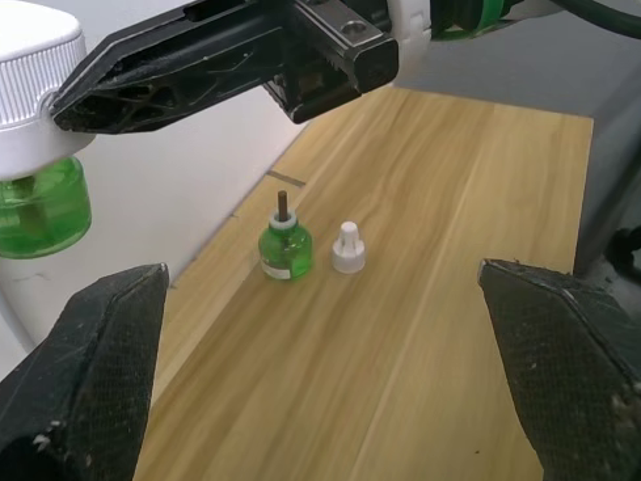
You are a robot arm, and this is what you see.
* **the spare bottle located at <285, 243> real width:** 4cm
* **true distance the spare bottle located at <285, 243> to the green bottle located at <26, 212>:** 24cm
